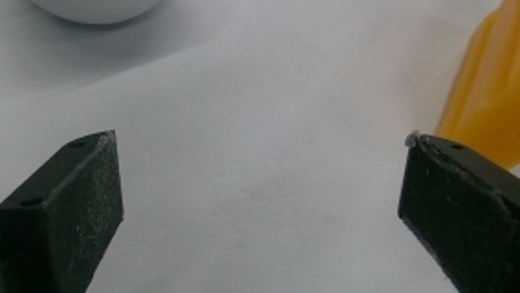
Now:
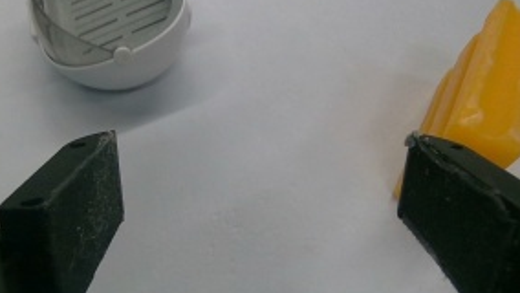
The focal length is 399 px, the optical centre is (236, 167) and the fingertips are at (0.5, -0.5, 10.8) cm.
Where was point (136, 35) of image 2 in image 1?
out of view
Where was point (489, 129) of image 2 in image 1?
out of view
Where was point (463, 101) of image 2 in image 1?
out of view
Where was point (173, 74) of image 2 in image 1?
[167, 8]
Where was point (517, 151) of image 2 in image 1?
out of view
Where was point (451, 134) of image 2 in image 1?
out of view
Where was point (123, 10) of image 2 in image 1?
out of view
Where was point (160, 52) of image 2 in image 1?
out of view
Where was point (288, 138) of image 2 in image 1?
[304, 89]
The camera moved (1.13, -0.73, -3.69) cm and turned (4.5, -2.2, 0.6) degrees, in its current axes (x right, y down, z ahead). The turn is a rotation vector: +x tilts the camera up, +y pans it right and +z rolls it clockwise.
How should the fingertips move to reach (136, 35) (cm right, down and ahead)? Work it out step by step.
Match in image 1: out of view, so can't triangulate
Estimated depth ≈ 23.1 cm
Right of the camera = (x - centre x) × depth / focal length = (136 - 236) × 23.1 / 399 = -5.8 cm
Down from the camera = (y - centre y) × depth / focal length = (35 - 167) × 23.1 / 399 = -7.6 cm
From the fingertips = (right, down, depth) - fingertips = (-5.8, -7.6, 23.1) - (0.5, -0.5, 10.8) = (-6.3, -7.1, 12.3) cm
Between the fingers? no
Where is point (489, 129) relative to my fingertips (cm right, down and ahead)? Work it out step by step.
Match in image 1: out of view, so can't triangulate
Estimated depth ≈ 16.5 cm
Right of the camera = (x - centre x) × depth / focal length = (489 - 236) × 16.5 / 399 = 10.5 cm
Down from the camera = (y - centre y) × depth / focal length = (129 - 167) × 16.5 / 399 = -1.6 cm
From the fingertips = (right, down, depth) - fingertips = (10.5, -1.6, 16.5) - (0.5, -0.5, 10.8) = (10.0, -1.1, 5.7) cm
Between the fingers? no
